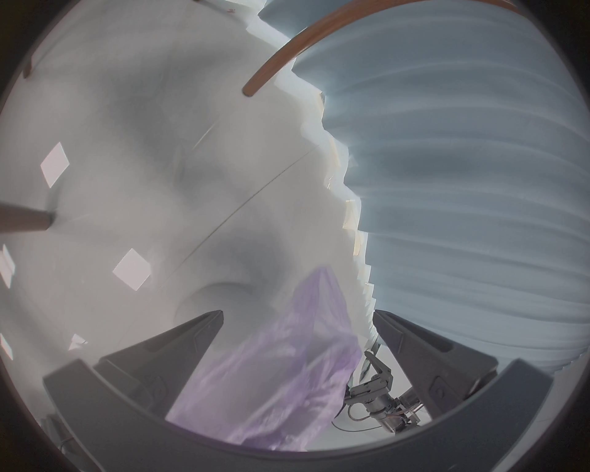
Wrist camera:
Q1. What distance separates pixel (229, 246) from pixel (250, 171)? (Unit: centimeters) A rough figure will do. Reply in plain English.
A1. Pixel (229, 246) and pixel (250, 171) sit about 16 centimeters from each other.

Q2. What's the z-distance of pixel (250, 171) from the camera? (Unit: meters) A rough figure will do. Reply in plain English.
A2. The distance between the lens and pixel (250, 171) is 0.31 meters.

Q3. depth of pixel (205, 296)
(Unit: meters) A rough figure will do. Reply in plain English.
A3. The estimated depth of pixel (205, 296) from the camera is 0.27 meters.

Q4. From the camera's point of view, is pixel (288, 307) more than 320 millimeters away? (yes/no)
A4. yes

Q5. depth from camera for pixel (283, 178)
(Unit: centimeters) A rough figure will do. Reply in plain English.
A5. Seen from the camera, pixel (283, 178) lies at a depth of 37 centimeters.

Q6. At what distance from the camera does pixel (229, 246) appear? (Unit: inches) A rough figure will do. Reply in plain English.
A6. Pixel (229, 246) has a depth from the camera of 12 inches.

